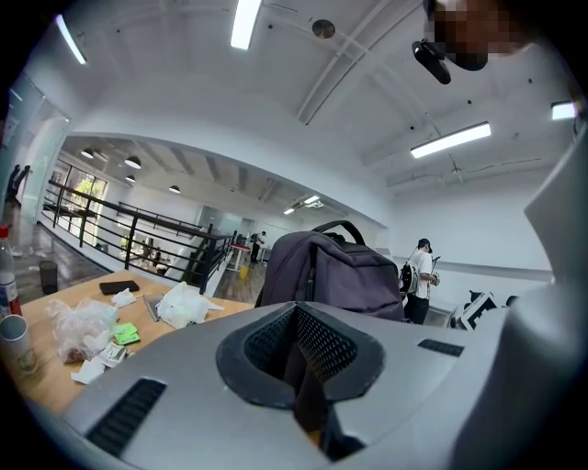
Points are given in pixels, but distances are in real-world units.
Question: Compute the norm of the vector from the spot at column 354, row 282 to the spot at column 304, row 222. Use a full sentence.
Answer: The vector from the spot at column 354, row 282 to the spot at column 304, row 222 has a length of 16.4 feet.

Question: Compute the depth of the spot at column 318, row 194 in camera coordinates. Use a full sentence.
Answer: From the lens, the spot at column 318, row 194 is about 8.0 feet away.

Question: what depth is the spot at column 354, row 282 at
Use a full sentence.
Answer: Looking through the camera, the spot at column 354, row 282 is about 0.8 feet away.

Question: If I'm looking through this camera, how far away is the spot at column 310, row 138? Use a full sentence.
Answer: From where the picture was taken, the spot at column 310, row 138 is about 7.5 feet away.

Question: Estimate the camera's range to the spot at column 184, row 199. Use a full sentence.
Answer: The depth of the spot at column 184, row 199 is 14.1 feet.

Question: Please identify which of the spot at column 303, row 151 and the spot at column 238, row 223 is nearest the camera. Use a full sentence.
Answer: Of the spot at column 303, row 151 and the spot at column 238, row 223, the shallower in depth is the spot at column 303, row 151.

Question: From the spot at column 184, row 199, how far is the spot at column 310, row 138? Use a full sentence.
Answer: The straight-line distance between the spot at column 184, row 199 and the spot at column 310, row 138 is 16.0 feet.

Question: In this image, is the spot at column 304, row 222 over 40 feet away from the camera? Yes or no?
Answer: No

